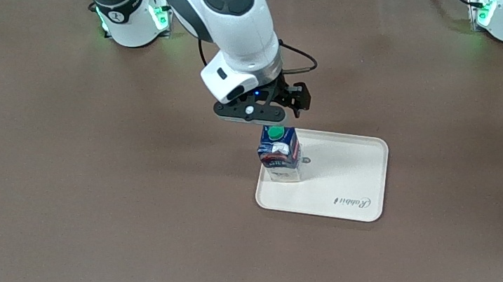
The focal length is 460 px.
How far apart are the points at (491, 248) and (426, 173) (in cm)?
23.2
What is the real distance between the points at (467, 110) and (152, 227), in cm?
83.8
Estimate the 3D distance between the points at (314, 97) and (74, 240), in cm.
68.7
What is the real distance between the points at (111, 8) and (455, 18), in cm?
91.3
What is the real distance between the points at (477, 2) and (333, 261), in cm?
83.4
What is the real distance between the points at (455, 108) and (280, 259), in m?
0.592
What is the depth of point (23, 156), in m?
1.176
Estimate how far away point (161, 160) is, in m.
1.164
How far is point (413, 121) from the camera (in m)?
1.189
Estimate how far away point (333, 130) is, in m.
1.178
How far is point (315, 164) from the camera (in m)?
1.146
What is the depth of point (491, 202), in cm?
110.2
